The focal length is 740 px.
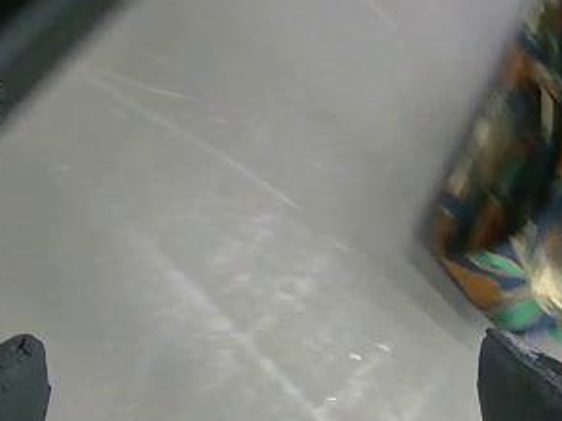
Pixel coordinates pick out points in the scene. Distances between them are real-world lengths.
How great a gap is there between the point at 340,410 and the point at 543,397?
23.9cm

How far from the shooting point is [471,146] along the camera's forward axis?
0.397 m

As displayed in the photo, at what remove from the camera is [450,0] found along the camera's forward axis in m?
0.431

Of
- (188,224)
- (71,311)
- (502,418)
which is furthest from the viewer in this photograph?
(188,224)

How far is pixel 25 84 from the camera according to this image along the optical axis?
0.298 metres

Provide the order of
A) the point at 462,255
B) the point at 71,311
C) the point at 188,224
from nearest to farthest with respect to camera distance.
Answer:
1. the point at 71,311
2. the point at 188,224
3. the point at 462,255

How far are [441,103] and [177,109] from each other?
0.148 meters

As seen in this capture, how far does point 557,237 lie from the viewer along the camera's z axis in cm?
34.6

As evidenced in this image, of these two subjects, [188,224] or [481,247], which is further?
[481,247]

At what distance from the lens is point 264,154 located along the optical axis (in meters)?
0.363

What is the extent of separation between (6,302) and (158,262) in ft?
0.220

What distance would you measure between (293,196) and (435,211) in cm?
8.0

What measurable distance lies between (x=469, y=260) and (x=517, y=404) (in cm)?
22.2

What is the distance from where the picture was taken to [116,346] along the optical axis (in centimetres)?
31.4

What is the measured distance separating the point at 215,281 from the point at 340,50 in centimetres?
14.3

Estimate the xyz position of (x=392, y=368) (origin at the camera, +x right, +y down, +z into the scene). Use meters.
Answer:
(0.054, 0.077, 0.358)

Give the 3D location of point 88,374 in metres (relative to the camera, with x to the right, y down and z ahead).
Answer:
(-0.081, 0.069, 0.306)

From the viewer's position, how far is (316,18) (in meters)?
0.395

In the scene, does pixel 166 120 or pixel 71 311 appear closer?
pixel 71 311

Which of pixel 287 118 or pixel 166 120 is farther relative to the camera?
pixel 287 118

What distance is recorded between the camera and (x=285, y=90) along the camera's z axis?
1.236 feet

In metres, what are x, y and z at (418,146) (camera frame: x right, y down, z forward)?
(0.072, -0.033, 0.397)

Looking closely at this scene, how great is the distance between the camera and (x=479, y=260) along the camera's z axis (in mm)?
339
